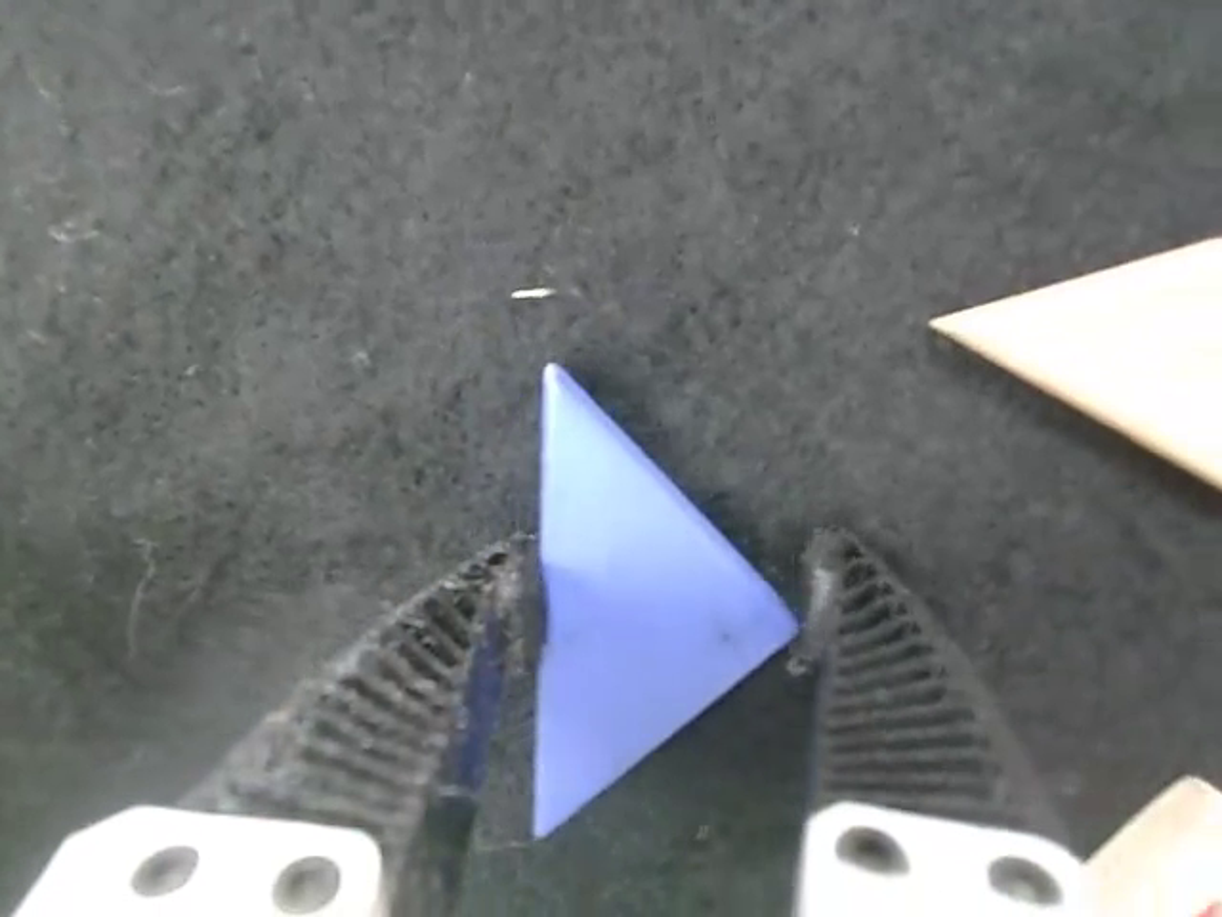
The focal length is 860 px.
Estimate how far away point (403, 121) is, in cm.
11.3
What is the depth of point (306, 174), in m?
0.115
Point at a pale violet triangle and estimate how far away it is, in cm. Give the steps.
Position in the image: (631, 612)
Endpoints: (545, 600), (786, 605)
Size in the image = √((786 − 545)² + (605 − 600)²) = 241 px
Actual size ≈ 3.3 cm
Distance from the camera = focal length × actual size / size in the image = 860 × 3.3 / 241 = 11.8 cm
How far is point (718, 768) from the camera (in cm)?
13.1
